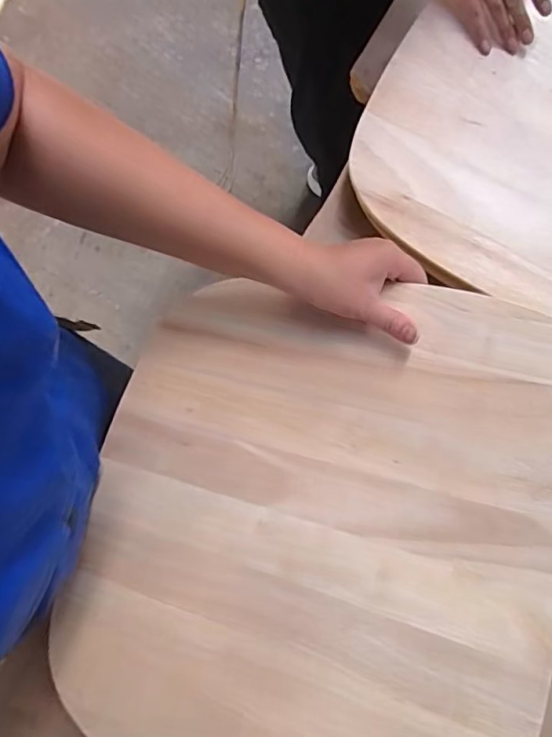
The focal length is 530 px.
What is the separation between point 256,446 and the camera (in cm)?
47.1

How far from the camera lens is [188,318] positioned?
1.776 ft

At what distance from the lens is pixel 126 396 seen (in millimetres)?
540

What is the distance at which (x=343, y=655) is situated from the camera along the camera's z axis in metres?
0.379

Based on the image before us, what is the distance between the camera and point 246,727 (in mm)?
397

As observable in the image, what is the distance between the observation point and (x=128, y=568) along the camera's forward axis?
48.8 cm

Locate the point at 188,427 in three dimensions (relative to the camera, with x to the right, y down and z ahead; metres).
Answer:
(-0.071, 0.056, 0.504)

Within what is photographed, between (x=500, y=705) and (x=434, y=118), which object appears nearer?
(x=500, y=705)

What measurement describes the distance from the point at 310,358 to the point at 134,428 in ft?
0.604

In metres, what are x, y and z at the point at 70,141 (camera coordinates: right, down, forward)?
(-0.126, -0.146, 0.385)

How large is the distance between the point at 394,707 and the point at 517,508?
16.4cm

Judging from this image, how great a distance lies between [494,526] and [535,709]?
0.386ft

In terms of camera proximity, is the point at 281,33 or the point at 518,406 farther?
the point at 281,33

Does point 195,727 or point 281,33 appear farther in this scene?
point 281,33

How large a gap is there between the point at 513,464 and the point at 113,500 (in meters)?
0.359

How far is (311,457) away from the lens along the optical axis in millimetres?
443

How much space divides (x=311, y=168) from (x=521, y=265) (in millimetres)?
1092

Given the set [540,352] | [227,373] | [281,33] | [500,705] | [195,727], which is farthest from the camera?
[281,33]

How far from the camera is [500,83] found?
577 millimetres

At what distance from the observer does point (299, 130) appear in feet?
3.942

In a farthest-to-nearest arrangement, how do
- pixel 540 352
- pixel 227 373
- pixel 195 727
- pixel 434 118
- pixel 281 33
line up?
pixel 281 33 > pixel 434 118 > pixel 227 373 > pixel 195 727 > pixel 540 352

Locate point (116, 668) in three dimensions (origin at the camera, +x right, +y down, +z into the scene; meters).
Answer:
(-0.123, 0.248, 0.459)

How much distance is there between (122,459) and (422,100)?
49.4cm
